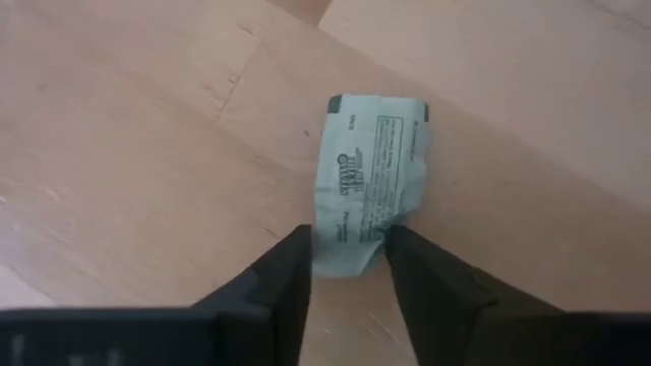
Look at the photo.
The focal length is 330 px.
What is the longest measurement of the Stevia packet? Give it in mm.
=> about 53 millimetres
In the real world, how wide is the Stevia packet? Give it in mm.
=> about 32 millimetres
